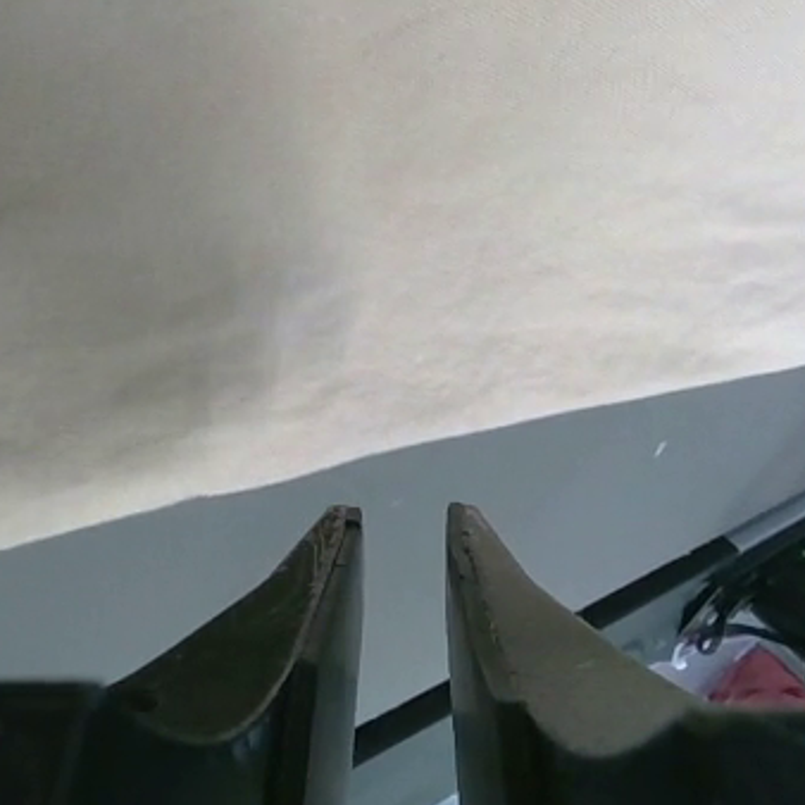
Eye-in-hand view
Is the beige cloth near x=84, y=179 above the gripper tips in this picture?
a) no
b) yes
b)
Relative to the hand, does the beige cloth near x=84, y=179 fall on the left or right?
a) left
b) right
a)
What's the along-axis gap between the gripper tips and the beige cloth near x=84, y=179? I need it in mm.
10 mm
